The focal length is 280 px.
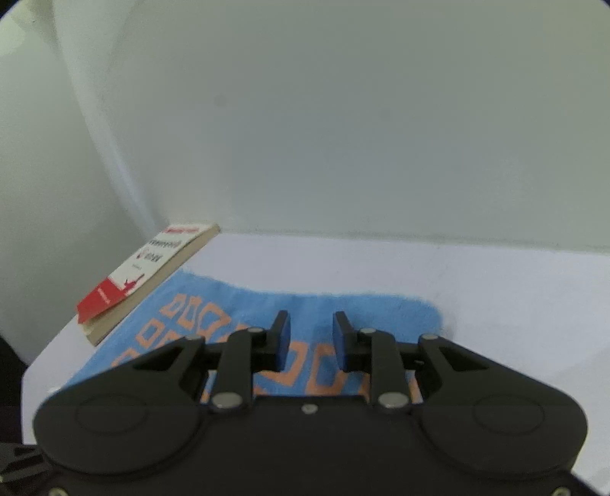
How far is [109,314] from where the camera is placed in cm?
33.4

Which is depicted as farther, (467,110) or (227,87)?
(227,87)

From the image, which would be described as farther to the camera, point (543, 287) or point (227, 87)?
point (227, 87)

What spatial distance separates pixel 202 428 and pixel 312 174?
0.285 m

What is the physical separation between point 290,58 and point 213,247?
0.999 ft

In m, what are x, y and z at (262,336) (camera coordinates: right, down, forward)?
(-0.017, 0.028, 0.098)

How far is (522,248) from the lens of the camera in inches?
8.68

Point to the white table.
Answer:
(496, 289)

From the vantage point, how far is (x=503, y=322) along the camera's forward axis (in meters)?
0.175

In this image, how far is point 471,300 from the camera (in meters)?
0.206

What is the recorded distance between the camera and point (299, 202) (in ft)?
1.102

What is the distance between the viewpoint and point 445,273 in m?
0.243

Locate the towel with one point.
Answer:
(343, 308)

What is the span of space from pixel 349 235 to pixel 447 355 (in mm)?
257

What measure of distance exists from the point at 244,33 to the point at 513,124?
27.4 centimetres

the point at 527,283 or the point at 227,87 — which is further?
the point at 227,87

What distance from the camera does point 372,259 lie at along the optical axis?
29.6cm

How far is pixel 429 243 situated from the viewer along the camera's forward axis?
0.918 ft

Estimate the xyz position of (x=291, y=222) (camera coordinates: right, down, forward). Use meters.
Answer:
(-0.025, -0.047, 0.364)
